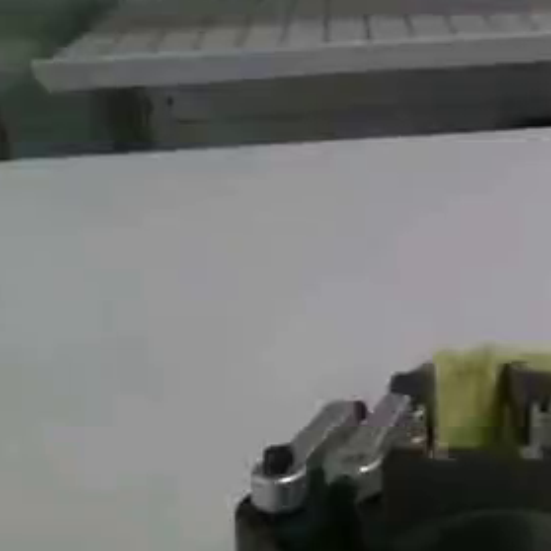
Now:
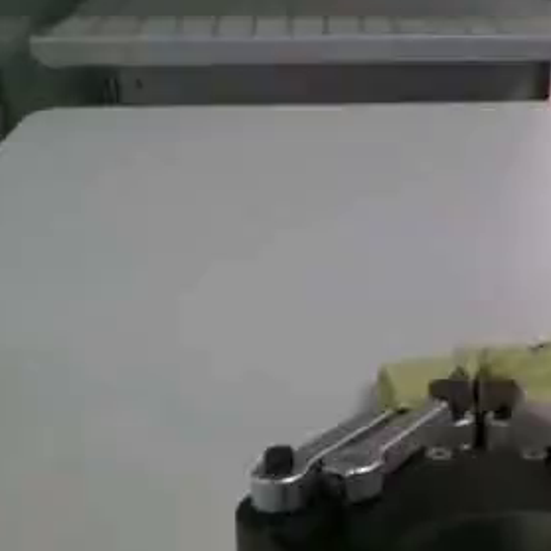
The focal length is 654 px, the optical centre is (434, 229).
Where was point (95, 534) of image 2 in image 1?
out of view
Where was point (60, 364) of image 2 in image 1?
out of view
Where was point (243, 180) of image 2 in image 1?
[214, 276]
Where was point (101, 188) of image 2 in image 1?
[6, 297]
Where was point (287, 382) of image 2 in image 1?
out of view
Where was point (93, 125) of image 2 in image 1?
[36, 186]
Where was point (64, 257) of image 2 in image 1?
out of view
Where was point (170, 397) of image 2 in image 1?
out of view
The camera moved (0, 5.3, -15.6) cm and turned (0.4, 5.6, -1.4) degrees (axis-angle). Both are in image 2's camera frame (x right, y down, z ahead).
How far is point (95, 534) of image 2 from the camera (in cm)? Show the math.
Same point in image 1: out of view, so can't triangulate
Estimated depth ≈ 20.9 cm
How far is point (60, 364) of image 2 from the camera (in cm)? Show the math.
Same point in image 1: out of view, so can't triangulate
Estimated depth ≈ 27.7 cm
